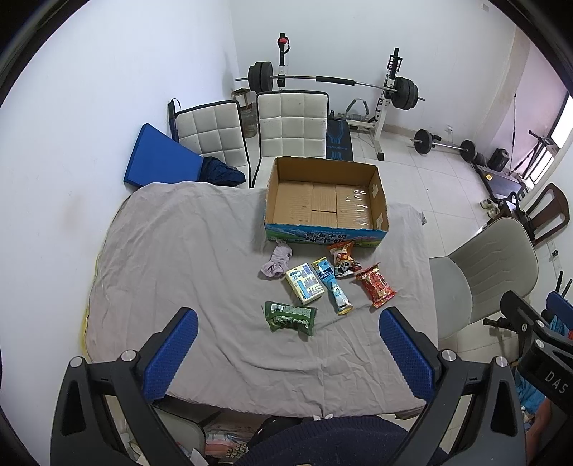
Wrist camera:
When you look at this photo, can you tell me which of the two, the surface at x=195, y=215 or the surface at x=226, y=171, is positioned farther away from the camera that took it?
surface at x=226, y=171

The surface at x=418, y=172 is how far from the camera (inches)?
72.8

Is the cloth-covered table at x=161, y=251 at a shallower depth than the surface at x=419, y=196? Yes or no?
yes

